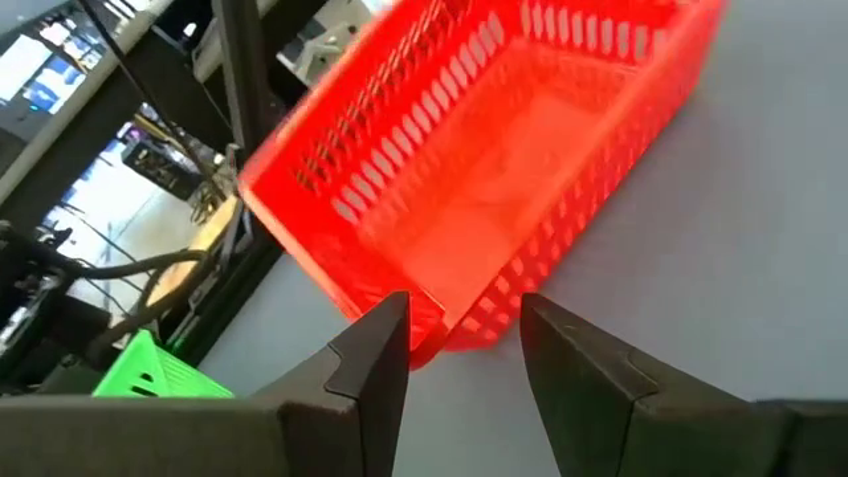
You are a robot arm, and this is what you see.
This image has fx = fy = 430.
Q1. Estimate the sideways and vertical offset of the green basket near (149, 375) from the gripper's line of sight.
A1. left: 14.5 cm / down: 7.5 cm

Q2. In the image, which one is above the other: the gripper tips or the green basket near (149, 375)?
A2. the gripper tips

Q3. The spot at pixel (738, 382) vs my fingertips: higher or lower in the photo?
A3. lower

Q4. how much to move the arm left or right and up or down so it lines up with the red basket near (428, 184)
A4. left: 1.0 cm / up: 1.0 cm

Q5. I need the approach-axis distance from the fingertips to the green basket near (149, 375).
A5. 7.4 cm

